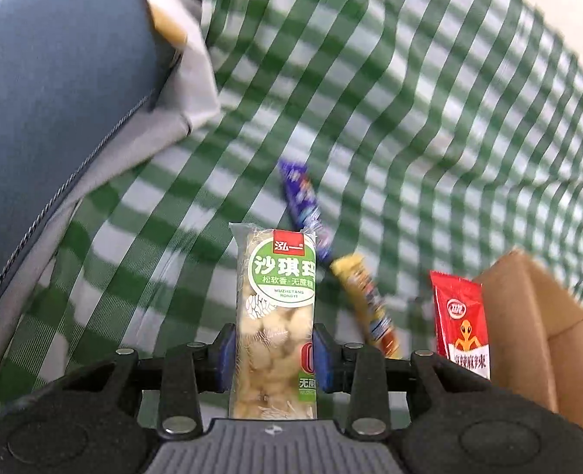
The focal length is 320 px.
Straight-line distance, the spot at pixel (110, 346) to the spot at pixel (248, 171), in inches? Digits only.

9.2

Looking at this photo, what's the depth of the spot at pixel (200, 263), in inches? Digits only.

10.5

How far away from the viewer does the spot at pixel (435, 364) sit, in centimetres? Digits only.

8.3

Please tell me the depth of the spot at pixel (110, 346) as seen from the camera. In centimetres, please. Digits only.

19.1

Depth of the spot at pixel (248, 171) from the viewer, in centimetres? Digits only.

35.4

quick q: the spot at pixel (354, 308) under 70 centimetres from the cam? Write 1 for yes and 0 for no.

1

